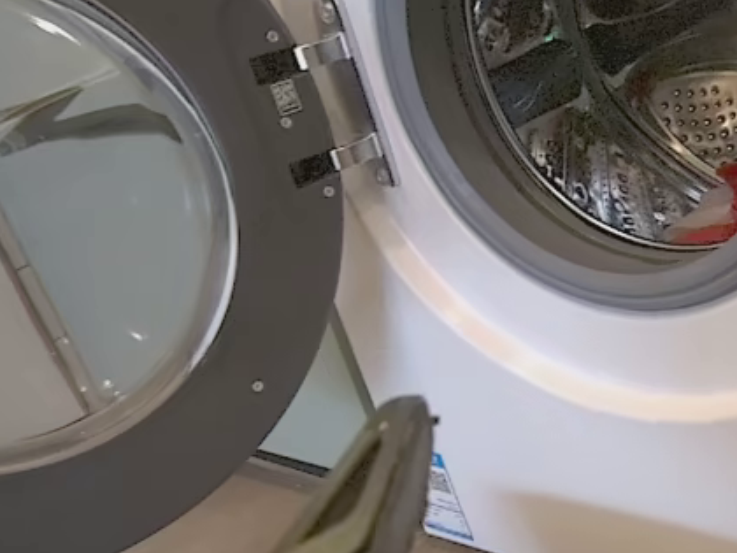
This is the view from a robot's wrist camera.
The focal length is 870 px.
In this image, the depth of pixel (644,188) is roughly 78.9 cm.
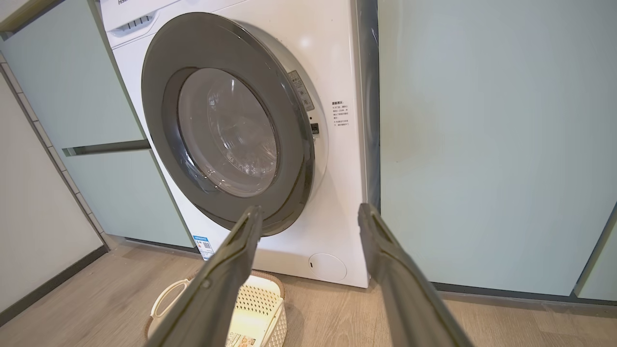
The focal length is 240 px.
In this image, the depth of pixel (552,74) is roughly 34.0 cm.
